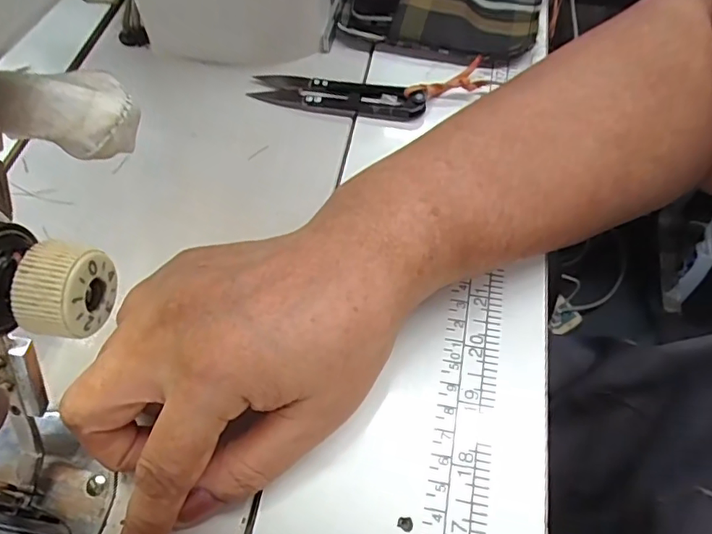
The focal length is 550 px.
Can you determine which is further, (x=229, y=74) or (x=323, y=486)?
(x=229, y=74)

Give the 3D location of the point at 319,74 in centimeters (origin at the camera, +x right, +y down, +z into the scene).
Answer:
(-2.2, -11.8, 33.6)

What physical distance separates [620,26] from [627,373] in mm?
234

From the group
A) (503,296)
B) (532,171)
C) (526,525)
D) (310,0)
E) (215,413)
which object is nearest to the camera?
(215,413)

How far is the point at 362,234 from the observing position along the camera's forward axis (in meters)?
0.206

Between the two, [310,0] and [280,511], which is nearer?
[280,511]

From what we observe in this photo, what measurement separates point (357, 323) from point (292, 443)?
1.90 inches

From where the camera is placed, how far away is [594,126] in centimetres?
23.3

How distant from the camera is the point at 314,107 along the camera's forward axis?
31.4 centimetres

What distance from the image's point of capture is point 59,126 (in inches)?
4.80

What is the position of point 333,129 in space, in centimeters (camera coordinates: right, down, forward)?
(-1.3, -7.8, 30.9)

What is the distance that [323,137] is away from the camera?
30.6 cm

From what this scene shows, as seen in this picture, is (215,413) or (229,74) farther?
(229,74)

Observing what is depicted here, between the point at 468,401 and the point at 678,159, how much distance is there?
149 mm

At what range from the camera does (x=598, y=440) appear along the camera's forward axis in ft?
1.232

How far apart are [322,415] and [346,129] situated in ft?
0.569

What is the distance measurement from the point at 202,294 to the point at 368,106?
16.7cm

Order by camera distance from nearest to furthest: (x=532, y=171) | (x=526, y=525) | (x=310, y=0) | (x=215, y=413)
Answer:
(x=215, y=413), (x=526, y=525), (x=532, y=171), (x=310, y=0)

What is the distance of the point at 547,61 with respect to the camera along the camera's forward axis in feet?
0.885

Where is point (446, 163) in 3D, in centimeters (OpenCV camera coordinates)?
(3.6, -4.2, 22.0)

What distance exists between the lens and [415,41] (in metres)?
0.329

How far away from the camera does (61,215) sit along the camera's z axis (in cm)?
28.4

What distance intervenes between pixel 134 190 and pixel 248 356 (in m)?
0.160
